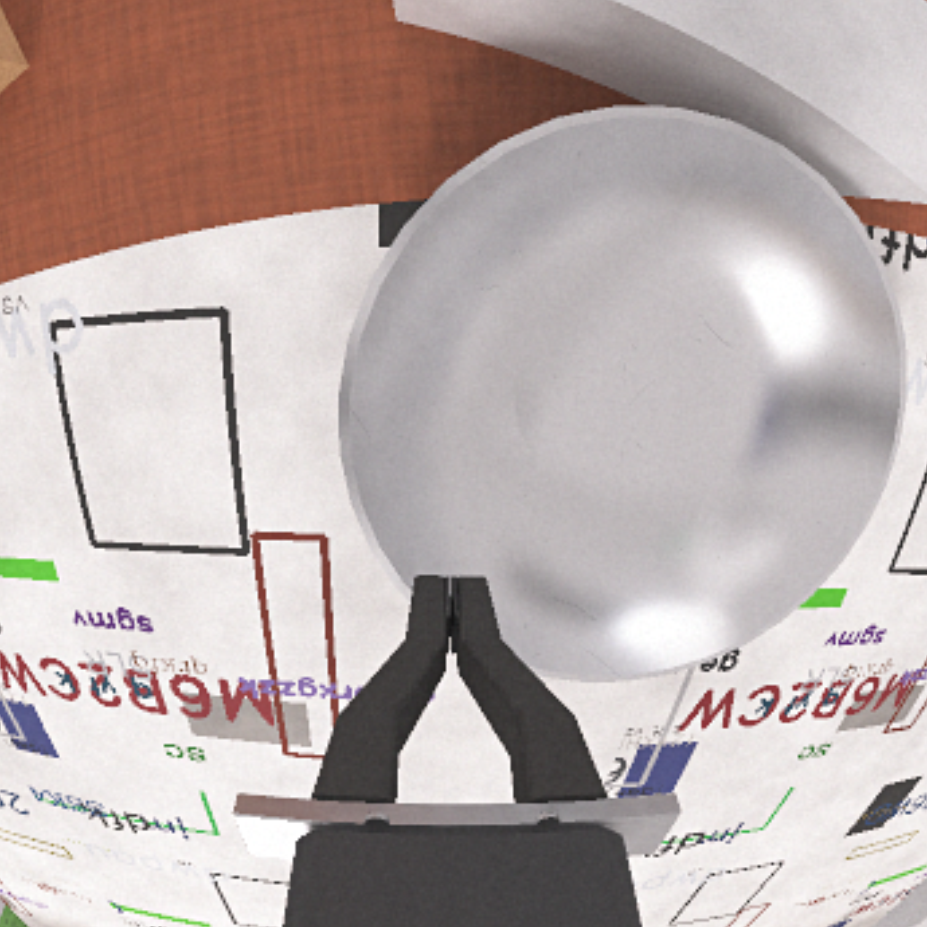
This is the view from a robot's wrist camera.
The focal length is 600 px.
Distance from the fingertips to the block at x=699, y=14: 0.175 m.
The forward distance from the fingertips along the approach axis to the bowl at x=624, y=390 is 0.046 m.
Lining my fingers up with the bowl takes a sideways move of 0.061 m to the right.
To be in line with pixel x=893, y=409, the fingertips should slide 0.148 m to the right.
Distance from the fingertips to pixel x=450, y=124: 0.150 m.
